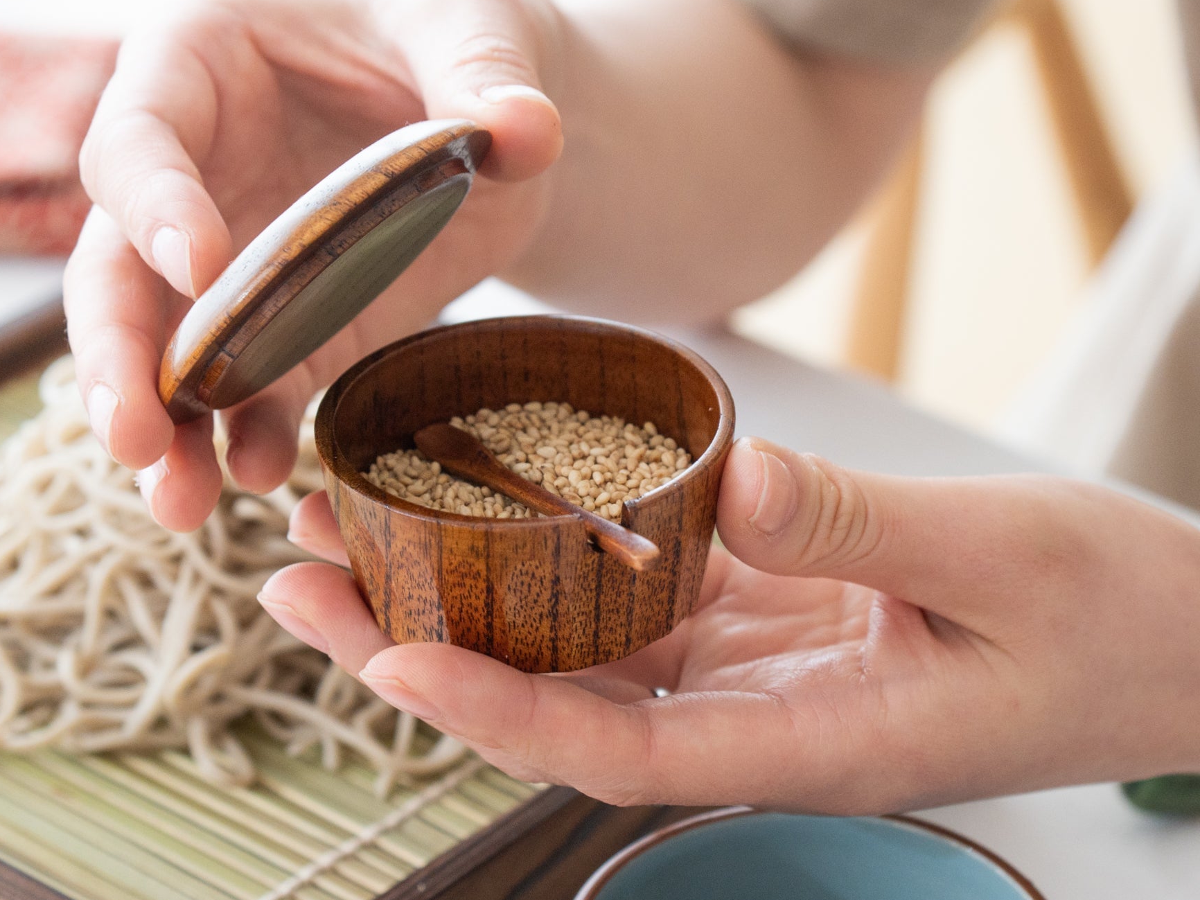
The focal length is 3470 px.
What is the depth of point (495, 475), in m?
0.58
